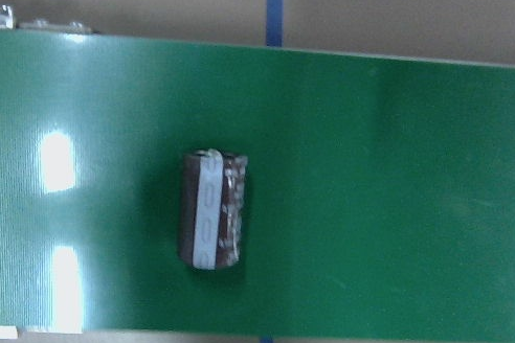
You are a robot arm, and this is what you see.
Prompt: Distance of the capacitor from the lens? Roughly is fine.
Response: Roughly 23 centimetres

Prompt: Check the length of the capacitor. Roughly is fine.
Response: Roughly 6 centimetres

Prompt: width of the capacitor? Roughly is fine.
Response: Roughly 3 centimetres

